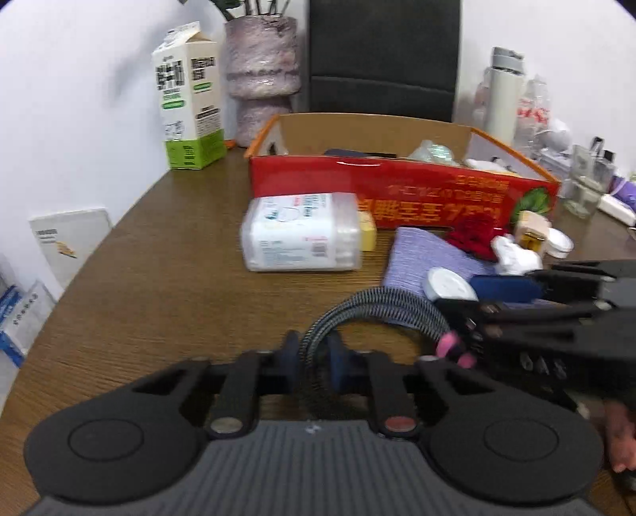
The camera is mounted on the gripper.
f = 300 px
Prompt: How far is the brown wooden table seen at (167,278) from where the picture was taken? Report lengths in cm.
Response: Somewhere near 22.1 centimetres.

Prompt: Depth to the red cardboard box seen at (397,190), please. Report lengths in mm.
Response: About 243 millimetres from the camera.

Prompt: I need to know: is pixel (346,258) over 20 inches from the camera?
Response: No

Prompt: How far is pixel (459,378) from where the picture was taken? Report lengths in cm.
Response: 7.9 centimetres or so.

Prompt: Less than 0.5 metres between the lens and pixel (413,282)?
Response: Yes

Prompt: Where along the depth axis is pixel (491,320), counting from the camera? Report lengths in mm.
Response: 121 millimetres.

